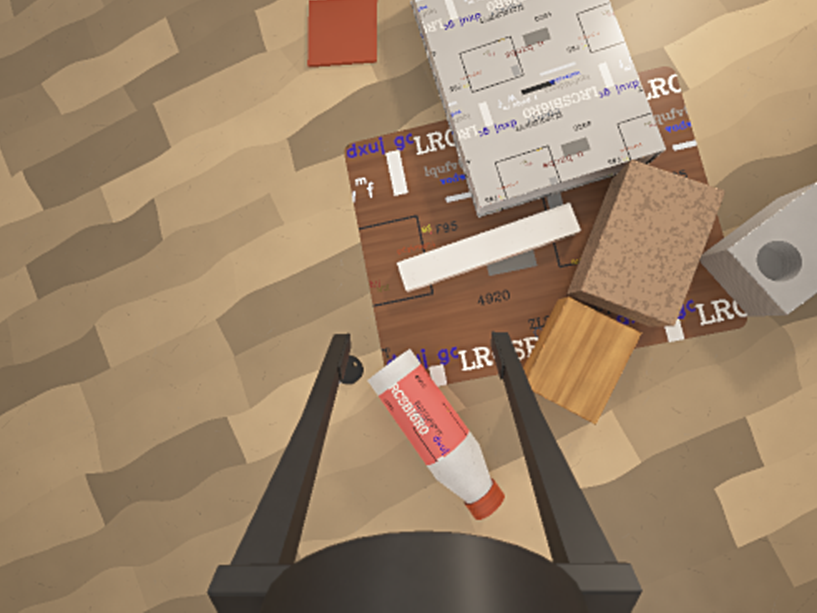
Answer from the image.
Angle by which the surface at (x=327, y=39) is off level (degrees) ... 0
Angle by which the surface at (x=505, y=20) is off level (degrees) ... 0
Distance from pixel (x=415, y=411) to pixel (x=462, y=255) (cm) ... 13.4
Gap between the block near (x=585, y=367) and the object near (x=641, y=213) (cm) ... 0.7
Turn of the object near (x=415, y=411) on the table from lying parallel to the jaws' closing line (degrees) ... 54
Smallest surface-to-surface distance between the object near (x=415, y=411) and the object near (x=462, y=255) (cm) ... 5.0
